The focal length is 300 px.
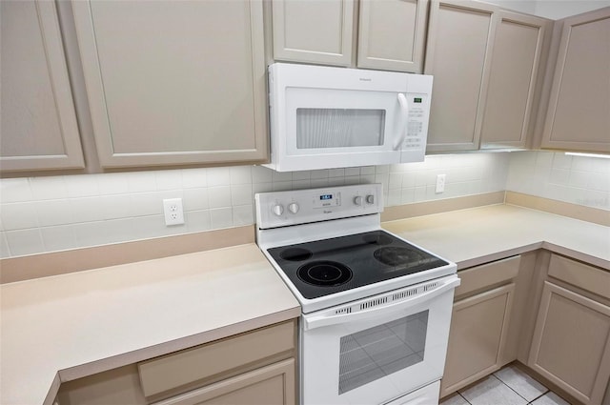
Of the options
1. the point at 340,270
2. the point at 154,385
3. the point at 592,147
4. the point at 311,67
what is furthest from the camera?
the point at 592,147

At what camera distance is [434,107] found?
1457 mm

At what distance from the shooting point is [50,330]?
92cm

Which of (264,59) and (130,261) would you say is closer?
(264,59)

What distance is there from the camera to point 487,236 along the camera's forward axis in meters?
1.64

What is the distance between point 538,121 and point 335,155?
1.38 m

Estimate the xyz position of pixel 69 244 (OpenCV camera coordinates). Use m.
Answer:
(-0.96, 0.17, 1.23)

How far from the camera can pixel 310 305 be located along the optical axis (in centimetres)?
103

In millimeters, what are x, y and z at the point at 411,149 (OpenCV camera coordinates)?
(472, -237, 1349)

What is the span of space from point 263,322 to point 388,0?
130cm

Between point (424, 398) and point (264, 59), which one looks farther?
point (424, 398)

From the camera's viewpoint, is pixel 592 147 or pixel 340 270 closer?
pixel 340 270

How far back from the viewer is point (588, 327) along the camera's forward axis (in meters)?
1.48

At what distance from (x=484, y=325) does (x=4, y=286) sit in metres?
2.14

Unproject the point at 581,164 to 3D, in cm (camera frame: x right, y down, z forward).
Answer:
(166, -23, 182)

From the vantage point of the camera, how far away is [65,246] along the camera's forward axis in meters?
1.22

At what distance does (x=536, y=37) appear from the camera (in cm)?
161

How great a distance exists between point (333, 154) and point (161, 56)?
67cm

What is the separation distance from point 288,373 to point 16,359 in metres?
0.79

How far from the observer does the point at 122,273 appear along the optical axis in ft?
4.09

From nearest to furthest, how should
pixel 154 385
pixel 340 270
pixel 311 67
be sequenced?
pixel 154 385 < pixel 311 67 < pixel 340 270

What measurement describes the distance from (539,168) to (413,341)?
1555mm

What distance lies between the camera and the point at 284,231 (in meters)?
1.51
